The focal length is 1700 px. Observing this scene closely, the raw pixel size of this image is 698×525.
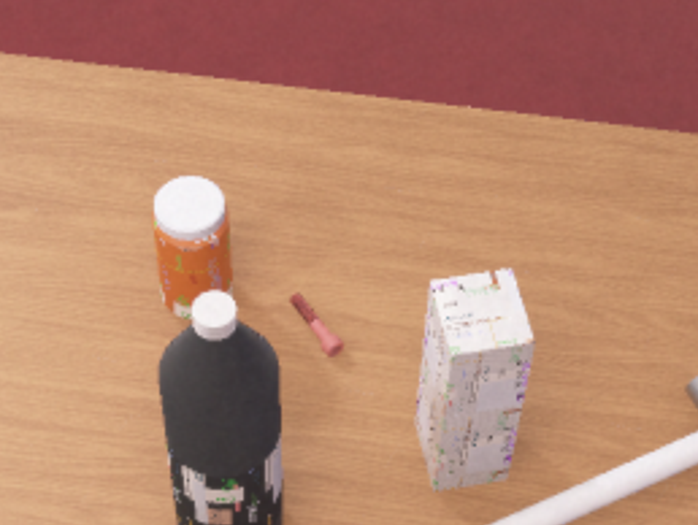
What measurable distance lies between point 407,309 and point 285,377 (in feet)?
0.43

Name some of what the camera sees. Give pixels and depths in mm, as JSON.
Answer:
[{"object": "hammer", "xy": [615, 485], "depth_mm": 1408}, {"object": "box", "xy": [472, 377], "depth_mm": 1290}, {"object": "bottle", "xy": [223, 437], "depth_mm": 1209}, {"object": "jar", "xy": [190, 242], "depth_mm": 1434}]

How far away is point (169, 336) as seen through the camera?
151.5 cm

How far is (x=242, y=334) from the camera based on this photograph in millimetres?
1181

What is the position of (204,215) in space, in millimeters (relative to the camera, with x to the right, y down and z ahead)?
(-122, -40, 1430)

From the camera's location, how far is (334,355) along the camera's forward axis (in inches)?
59.24

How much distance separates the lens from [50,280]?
1.55 metres

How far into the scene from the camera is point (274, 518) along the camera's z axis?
135.4 centimetres

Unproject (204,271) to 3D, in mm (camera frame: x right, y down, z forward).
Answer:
(-125, 8, 1466)

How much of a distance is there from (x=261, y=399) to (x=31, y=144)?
55.0 centimetres

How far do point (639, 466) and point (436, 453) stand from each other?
175mm

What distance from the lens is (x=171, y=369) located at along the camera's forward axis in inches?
47.13

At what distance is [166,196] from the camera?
1.44 metres

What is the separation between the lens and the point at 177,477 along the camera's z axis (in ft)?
4.24
